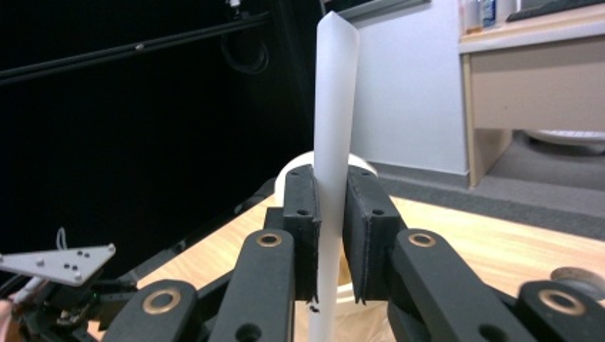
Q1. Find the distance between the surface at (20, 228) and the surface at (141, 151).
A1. 0.50 meters

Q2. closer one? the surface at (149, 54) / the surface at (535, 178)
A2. The surface at (149, 54)

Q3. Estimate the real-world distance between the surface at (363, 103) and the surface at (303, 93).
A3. 0.38 meters

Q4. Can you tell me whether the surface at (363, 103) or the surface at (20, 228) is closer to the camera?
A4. The surface at (20, 228)

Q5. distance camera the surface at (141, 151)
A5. 1.36 meters

